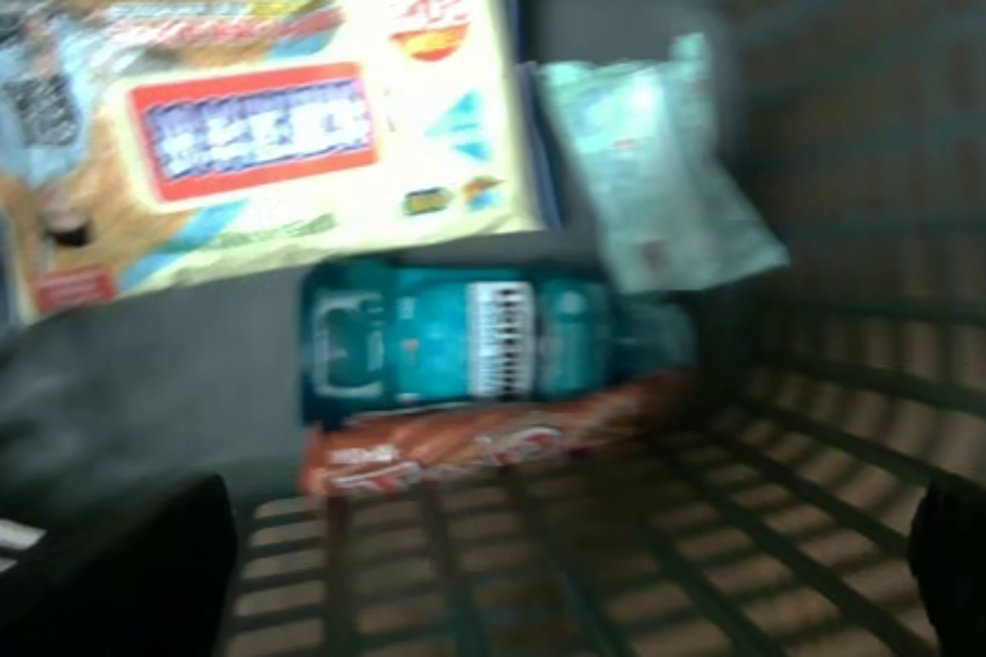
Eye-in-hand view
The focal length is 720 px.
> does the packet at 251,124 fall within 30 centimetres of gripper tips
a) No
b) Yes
b) Yes
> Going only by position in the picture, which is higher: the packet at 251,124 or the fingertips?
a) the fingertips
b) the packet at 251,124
b) the packet at 251,124
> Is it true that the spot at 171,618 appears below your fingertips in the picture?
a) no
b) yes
b) yes
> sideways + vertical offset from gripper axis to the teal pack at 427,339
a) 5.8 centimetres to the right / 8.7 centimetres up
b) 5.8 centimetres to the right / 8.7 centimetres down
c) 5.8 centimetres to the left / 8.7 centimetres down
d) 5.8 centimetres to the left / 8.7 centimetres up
c) 5.8 centimetres to the left / 8.7 centimetres down
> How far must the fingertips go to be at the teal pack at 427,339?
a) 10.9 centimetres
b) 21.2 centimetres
b) 21.2 centimetres
